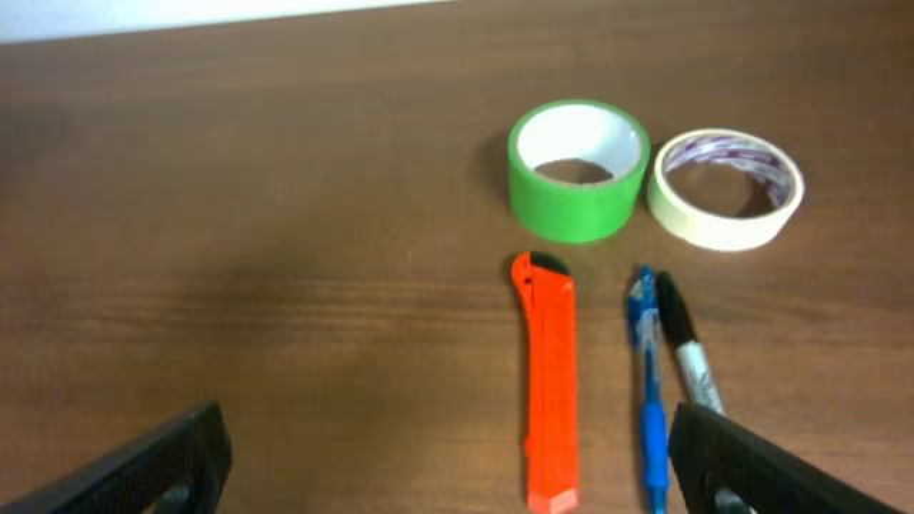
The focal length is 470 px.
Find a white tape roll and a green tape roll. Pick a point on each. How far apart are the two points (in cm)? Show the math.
White tape roll: pixel (709, 144), depth ≈ 33.4 cm
Green tape roll: pixel (573, 129), depth ≈ 34.0 cm
Gap in the image plane ≈ 9.8 cm
Depth gap = 34.0 - 33.4 = 0.6 cm
Total distance = √(gap in the image plane² + depth gap²) = √(9.8² + 0.6²) = 9.8 cm
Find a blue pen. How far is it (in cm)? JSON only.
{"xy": [643, 294], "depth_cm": 27.9}
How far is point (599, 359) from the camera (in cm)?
26.7
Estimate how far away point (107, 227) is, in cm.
37.5
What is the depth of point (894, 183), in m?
0.32
